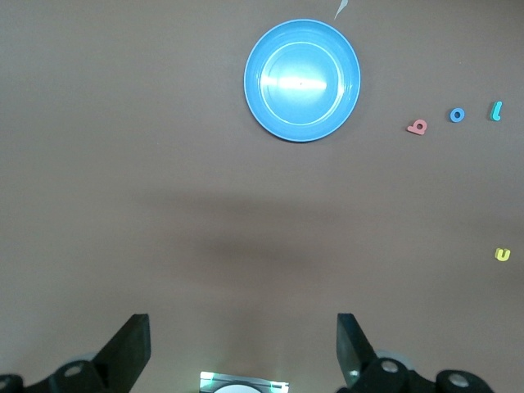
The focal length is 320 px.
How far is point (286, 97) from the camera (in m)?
0.56
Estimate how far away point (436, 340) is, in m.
0.67
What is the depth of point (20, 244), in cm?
62.3
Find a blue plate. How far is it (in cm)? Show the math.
Position in the image: (303, 70)
Endpoints: (302, 20), (302, 141)
Size in the image = 141 − 20 = 121 px
True size ≈ 19.7 cm
Depth = focal length × true size ÷ size in the image = 320 × 19.7 ÷ 121 = 52.1 cm
